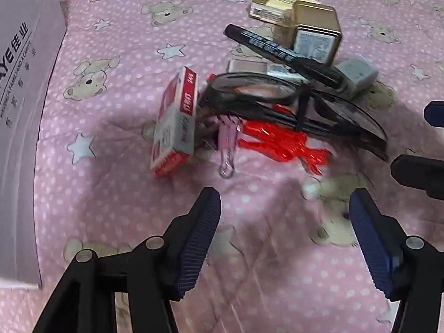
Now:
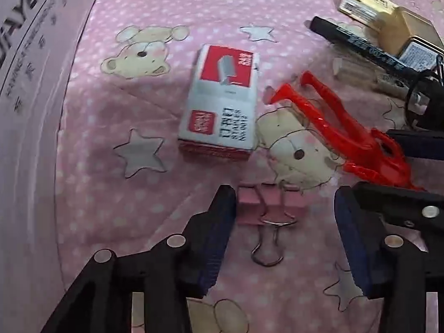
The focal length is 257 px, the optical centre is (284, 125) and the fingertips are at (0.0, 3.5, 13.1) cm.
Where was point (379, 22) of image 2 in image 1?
[286, 19]
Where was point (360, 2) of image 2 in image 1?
[264, 5]
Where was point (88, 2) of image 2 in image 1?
[55, 47]
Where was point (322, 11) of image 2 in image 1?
[234, 20]
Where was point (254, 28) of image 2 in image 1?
[169, 48]
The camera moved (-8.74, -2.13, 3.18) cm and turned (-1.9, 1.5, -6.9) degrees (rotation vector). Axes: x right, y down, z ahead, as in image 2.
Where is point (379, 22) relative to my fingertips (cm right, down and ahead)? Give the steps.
In image 1: (286, 19)
Lens distortion: too large to triangulate
Estimated depth ≈ 23.7 cm
Right of the camera ≈ 9.8 cm
Down from the camera ≈ -10.6 cm
Offset = (right, down, depth) - fingertips = (9.8, -10.6, 23.7) - (0.0, 3.5, 13.1) = (9.8, -14.1, 10.6) cm
Would closing now pinch that exact spot? no
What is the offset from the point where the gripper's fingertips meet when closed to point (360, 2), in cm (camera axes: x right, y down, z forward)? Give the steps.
In image 1: (264, 5)
Lens distortion: too large to triangulate
Estimated depth ≈ 22.9 cm
Right of the camera ≈ 7.6 cm
Down from the camera ≈ -12.3 cm
Offset = (right, down, depth) - fingertips = (7.6, -12.3, 22.9) - (0.0, 3.5, 13.1) = (7.6, -15.8, 9.8) cm
Would closing now pinch that exact spot? no
